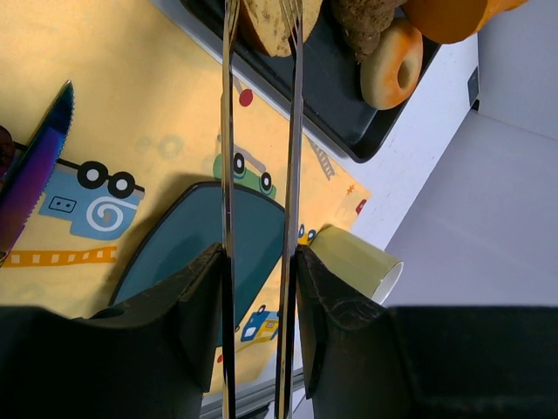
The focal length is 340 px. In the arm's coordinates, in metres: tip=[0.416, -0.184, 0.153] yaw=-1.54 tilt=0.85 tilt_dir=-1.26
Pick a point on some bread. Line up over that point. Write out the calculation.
Bread: pixel (262, 22)
Going straight down, the gripper lands at: (117, 153)
Error right in the image: about 0.106 m
Error up in the image: about 0.064 m
Image right, in the arm's axes = (cos(yaw), sin(yaw)) = (cos(-1.54), sin(-1.54)) = (0.031, -1.000)
Image up, in the arm's axes = (-sin(yaw), cos(yaw)) = (1.000, 0.031)
Move = error right * image right + error up * image up = 0.106 * (0.031, -1.000) + 0.064 * (1.000, 0.031) = (0.067, -0.104) m
Goal = tip + move = (0.416, -0.184) + (0.067, -0.104) = (0.483, -0.288) m
Length of the move = sqrt(0.067^2 + (-0.104)^2) = 0.124 m
Lined up to begin with (within 0.02 m)? 0.124 >= 0.02, so no
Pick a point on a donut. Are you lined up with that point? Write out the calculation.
Donut: pixel (390, 72)
Going straight down, the gripper lands at: (117, 153)
Error right in the image: about 0.266 m
Error up in the image: about 0.001 m
Image right, in the arm's axes = (cos(yaw), sin(yaw)) = (cos(-1.54), sin(-1.54)) = (0.031, -1.000)
Image up, in the arm's axes = (-sin(yaw), cos(yaw)) = (1.000, 0.031)
Move = error right * image right + error up * image up = 0.266 * (0.031, -1.000) + 0.001 * (1.000, 0.031) = (0.009, -0.266) m
Goal = tip + move = (0.416, -0.184) + (0.009, -0.266) = (0.425, -0.450) m
Length of the move = sqrt(0.009^2 + (-0.266)^2) = 0.266 m
Lined up (within 0.02 m)? 0.266 >= 0.02, so no
